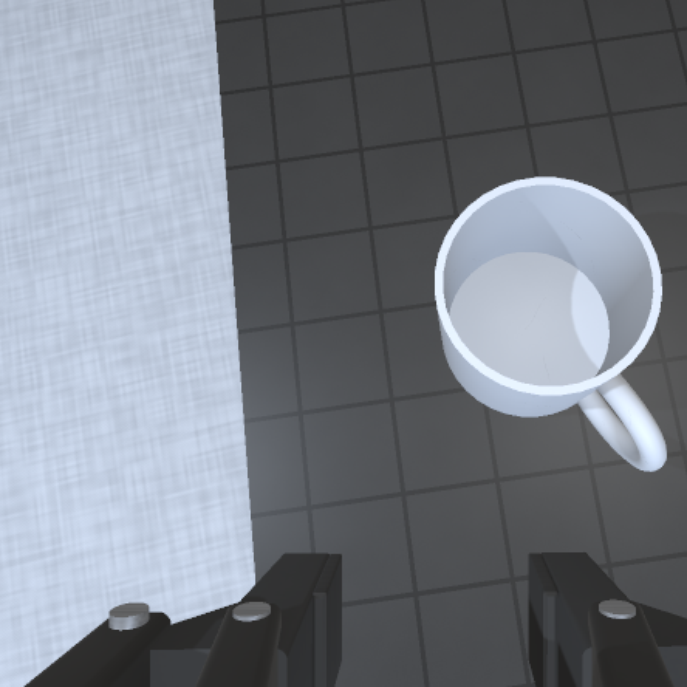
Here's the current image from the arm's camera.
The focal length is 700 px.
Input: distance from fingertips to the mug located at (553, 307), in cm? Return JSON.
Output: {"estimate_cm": 21.3}
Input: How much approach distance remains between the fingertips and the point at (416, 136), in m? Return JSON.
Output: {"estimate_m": 0.226}
